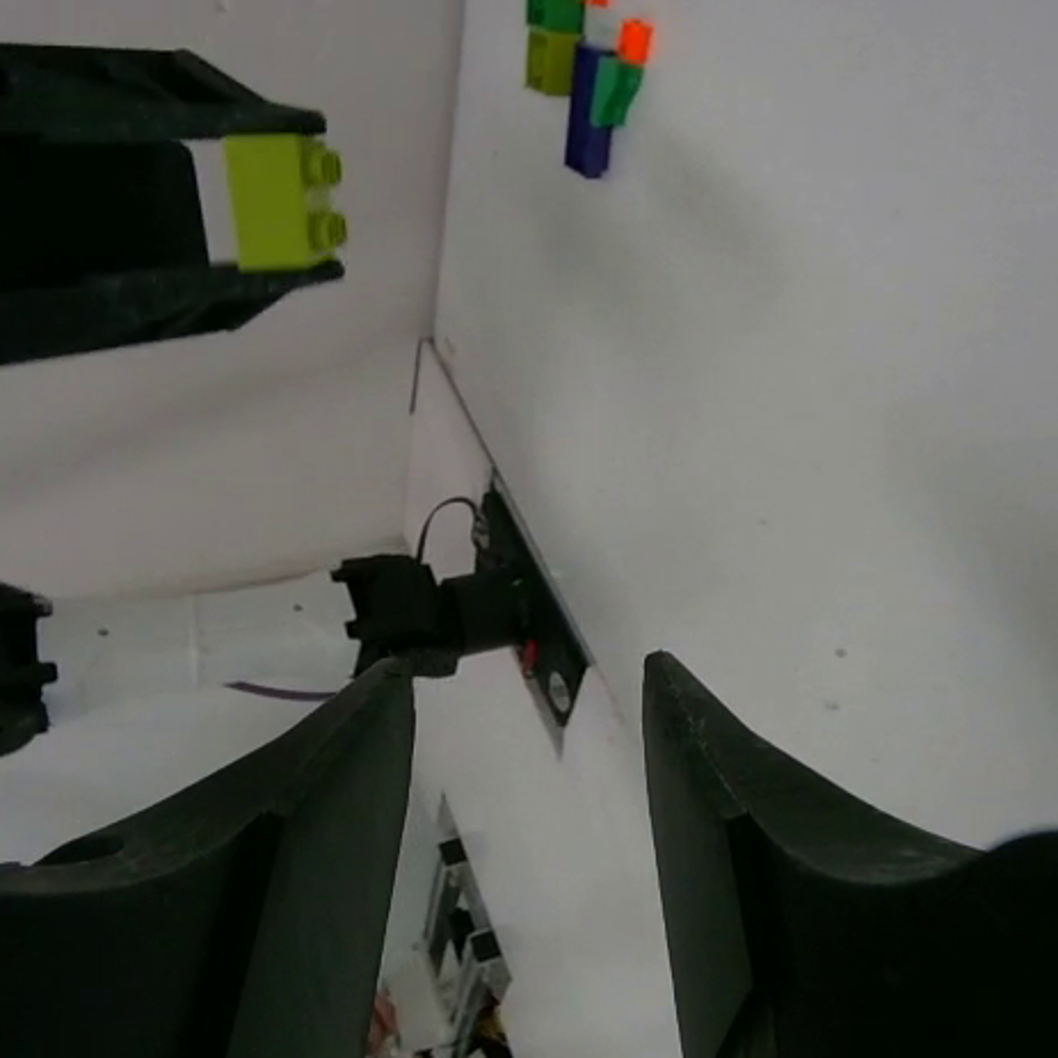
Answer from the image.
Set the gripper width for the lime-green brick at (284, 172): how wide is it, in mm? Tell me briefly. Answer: Close to 25 millimetres.
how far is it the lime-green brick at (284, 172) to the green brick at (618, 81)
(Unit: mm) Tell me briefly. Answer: Looks like 273 millimetres.
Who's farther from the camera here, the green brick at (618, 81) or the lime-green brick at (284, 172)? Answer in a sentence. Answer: The farther one is the green brick.
